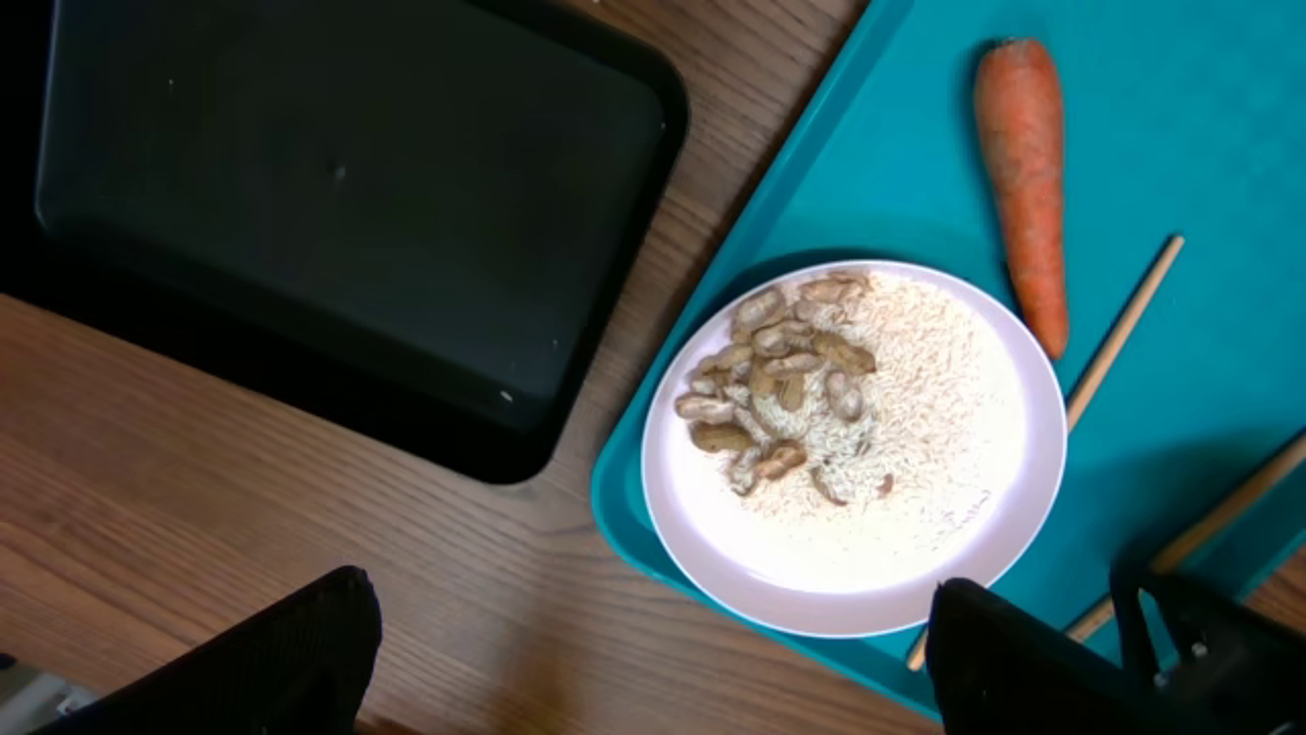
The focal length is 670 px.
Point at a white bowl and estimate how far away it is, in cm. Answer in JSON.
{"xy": [831, 613], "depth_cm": 32.8}
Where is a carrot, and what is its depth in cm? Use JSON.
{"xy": [1017, 90], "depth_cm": 23.8}
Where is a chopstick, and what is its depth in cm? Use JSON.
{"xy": [1135, 307], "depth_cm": 28.3}
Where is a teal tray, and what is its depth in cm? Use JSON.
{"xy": [1180, 68], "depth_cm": 25.4}
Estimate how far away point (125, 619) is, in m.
0.373
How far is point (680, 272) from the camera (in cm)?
29.4
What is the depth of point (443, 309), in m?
0.301
